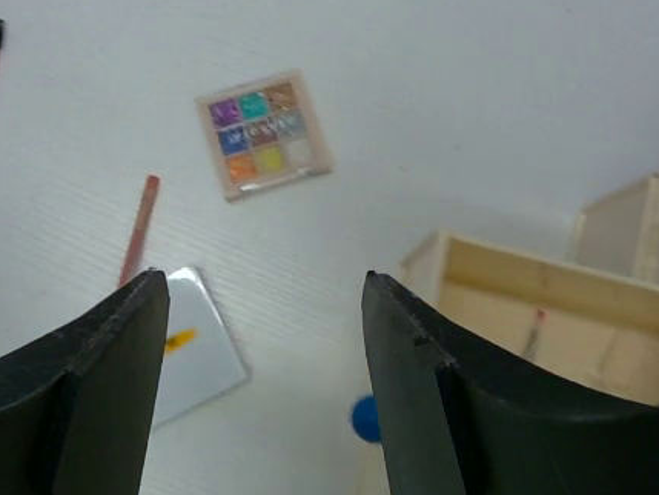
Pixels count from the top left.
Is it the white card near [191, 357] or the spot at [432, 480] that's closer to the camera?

the spot at [432, 480]

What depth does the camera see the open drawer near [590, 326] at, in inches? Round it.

approx. 12 inches

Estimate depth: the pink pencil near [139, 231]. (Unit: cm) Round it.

approx. 37 centimeters

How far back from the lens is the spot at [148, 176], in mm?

approx. 375 millimeters

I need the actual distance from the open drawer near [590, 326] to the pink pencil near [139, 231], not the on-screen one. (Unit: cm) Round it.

approx. 25 centimeters

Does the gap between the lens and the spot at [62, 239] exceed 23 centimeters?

yes

